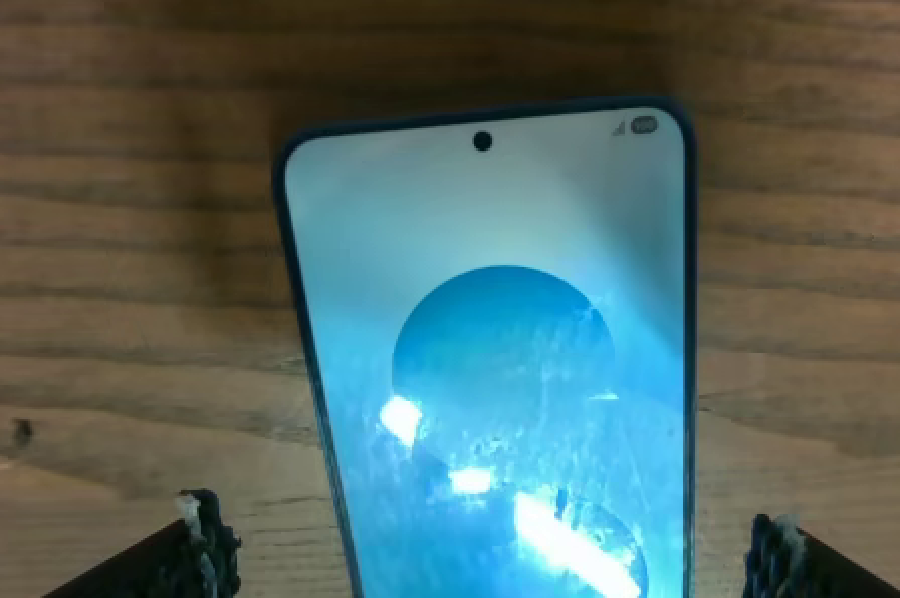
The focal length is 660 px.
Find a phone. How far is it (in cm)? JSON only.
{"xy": [487, 229], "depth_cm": 11.8}
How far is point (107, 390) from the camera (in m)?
0.134
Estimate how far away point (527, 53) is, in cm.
11.8
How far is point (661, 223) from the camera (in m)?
0.119
